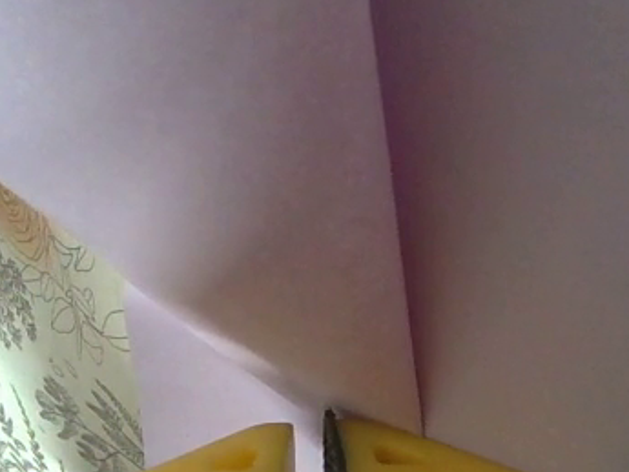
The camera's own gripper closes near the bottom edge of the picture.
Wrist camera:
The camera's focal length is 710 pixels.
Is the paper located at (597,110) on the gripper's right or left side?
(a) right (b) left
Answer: (a) right
